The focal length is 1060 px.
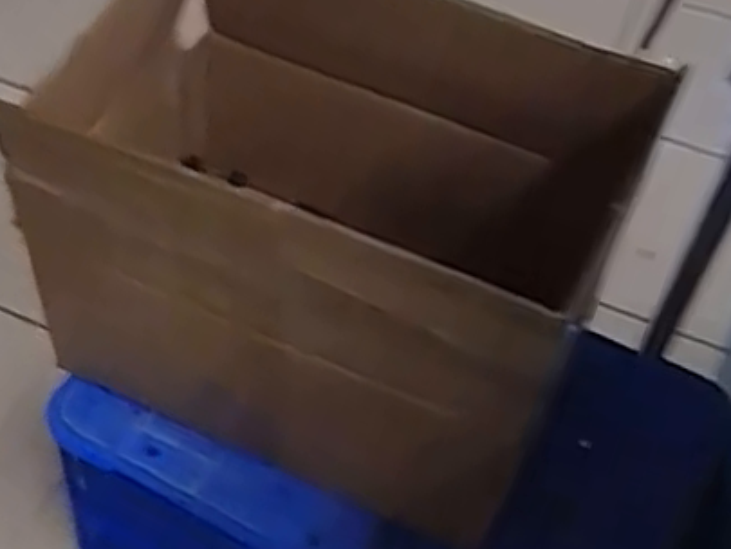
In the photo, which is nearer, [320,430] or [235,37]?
[320,430]

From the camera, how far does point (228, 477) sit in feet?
3.12

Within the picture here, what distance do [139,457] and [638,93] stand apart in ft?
1.78

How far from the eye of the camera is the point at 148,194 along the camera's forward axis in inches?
29.48

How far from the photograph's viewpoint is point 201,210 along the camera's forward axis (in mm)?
740

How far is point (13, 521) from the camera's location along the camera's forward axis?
42.58 inches

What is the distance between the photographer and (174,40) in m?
1.08

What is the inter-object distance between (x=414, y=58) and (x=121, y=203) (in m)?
0.30

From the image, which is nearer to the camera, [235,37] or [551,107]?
[551,107]

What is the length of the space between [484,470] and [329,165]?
38.8 cm

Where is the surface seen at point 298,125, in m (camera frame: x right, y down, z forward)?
(-0.068, -0.151, 1.081)

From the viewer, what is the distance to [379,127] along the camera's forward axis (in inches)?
40.12

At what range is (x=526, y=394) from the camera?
74.6cm

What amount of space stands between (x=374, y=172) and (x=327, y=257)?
1.178 feet

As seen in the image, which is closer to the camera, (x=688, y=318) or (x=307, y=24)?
(x=307, y=24)

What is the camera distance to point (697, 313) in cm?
143.0

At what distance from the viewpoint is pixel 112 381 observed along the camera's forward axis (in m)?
0.98

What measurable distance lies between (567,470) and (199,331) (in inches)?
16.45

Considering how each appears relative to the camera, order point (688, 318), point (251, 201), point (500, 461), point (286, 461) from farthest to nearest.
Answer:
point (688, 318) > point (286, 461) > point (500, 461) > point (251, 201)

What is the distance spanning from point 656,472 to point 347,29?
0.52 meters

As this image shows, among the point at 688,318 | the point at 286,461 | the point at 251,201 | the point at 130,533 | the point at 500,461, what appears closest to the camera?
the point at 251,201

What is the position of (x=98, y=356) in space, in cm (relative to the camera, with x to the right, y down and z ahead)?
(-24.5, 7.5, 95.4)

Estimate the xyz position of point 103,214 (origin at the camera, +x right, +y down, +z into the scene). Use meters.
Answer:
(-0.198, -0.046, 0.792)
